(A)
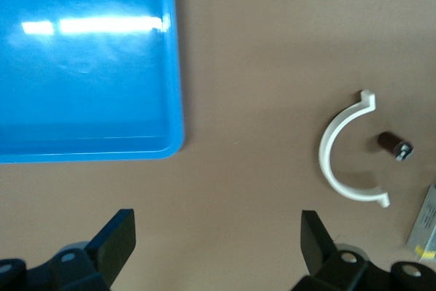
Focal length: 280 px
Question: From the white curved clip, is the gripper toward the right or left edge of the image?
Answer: left

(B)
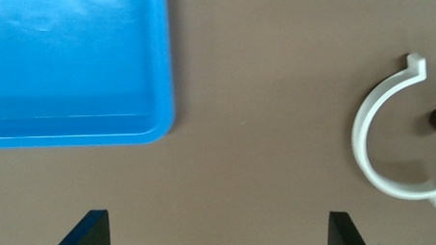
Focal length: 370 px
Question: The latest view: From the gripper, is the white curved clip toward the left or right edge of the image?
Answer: right

